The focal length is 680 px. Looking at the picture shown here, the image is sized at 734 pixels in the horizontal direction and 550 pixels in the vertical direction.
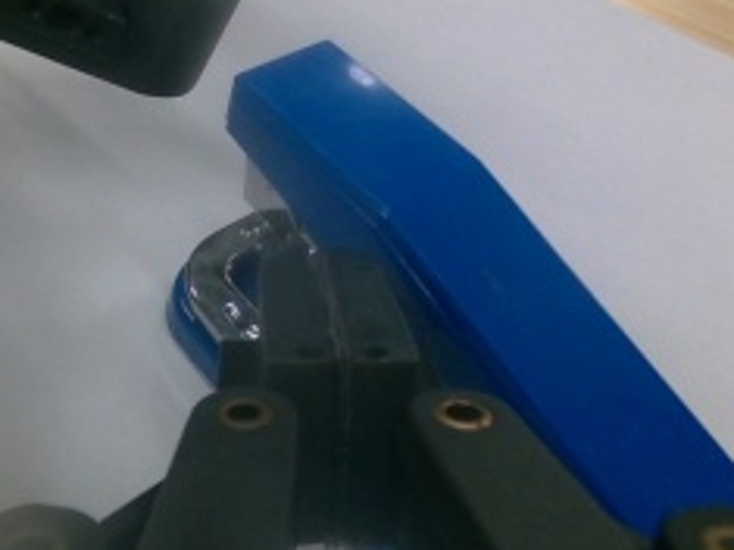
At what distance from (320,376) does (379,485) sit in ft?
0.049

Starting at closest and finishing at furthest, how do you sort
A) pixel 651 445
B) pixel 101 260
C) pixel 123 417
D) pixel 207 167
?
pixel 651 445 → pixel 123 417 → pixel 101 260 → pixel 207 167

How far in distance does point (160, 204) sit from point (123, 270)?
0.078ft

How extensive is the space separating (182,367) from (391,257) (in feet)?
0.205

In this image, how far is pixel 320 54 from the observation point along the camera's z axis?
122mm

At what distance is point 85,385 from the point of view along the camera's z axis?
13.7 cm

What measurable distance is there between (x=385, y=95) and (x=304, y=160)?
1.9cm

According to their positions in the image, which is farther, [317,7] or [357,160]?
[317,7]

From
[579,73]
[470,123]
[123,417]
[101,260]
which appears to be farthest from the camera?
[579,73]

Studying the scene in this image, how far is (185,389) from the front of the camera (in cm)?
14.0

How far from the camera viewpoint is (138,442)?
132mm

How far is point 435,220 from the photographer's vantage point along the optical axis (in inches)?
4.22

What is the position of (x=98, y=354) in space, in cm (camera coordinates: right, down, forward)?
(-5.9, 1.8, 14.3)

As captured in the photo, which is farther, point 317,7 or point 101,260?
point 317,7

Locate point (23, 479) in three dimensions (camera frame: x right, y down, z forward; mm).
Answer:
(-66, 40, 123)

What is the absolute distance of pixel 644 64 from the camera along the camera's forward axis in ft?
0.810

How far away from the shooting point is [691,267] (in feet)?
0.612

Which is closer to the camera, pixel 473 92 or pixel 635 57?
pixel 473 92

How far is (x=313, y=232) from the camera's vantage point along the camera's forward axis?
108 mm

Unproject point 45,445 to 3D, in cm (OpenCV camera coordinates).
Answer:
(-6.4, 3.4, 12.8)

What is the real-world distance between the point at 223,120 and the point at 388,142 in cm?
10.2

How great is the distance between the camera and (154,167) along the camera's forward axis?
18.3 centimetres
